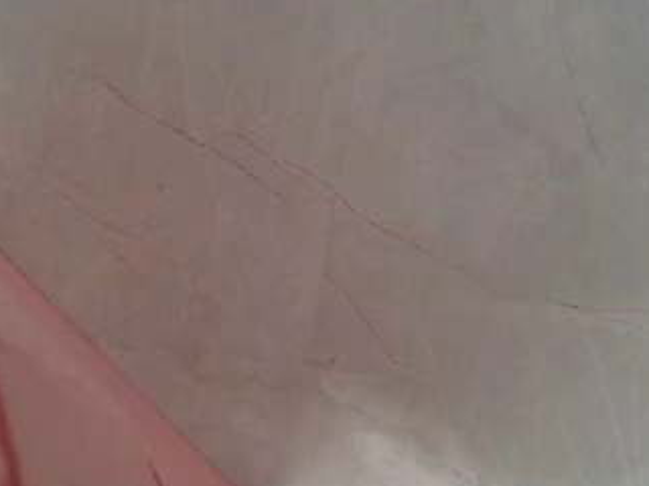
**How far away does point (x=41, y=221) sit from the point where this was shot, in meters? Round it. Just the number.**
0.21

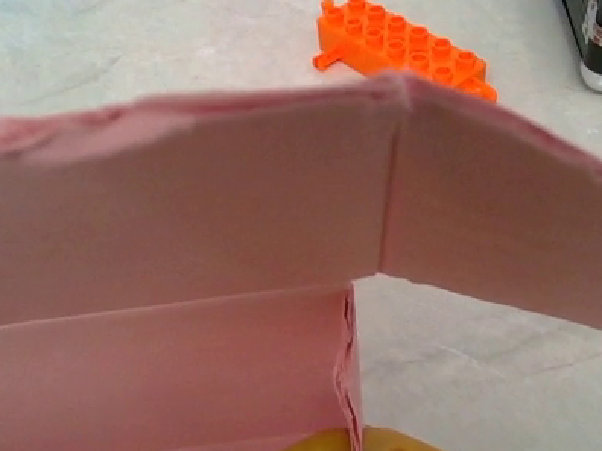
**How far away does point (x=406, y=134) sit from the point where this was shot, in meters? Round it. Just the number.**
0.06

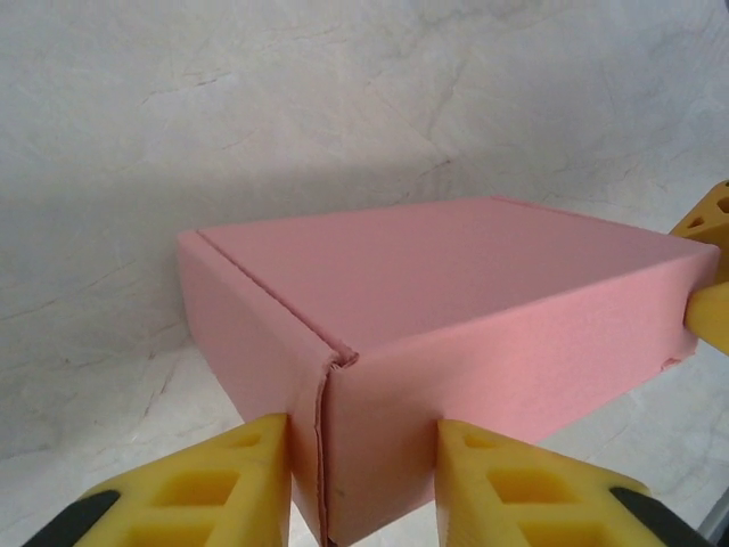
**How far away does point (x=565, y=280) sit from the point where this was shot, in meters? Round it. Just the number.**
0.11

